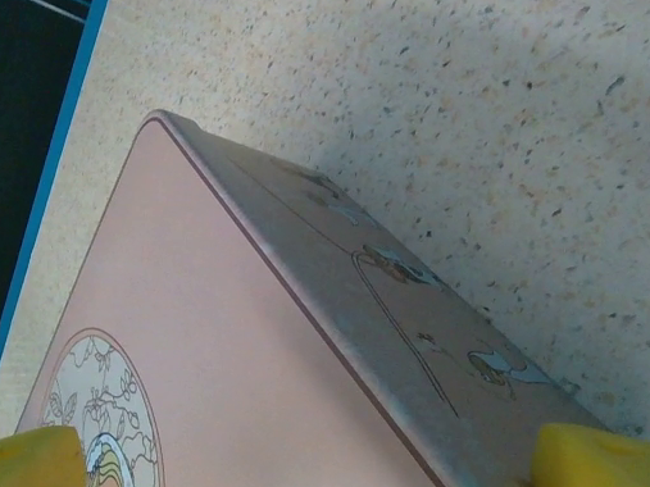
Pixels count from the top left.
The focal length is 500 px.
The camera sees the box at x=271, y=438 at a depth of 11.1 centimetres.
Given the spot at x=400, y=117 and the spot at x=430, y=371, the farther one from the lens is the spot at x=400, y=117.
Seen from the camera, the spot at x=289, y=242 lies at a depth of 13.2 centimetres.
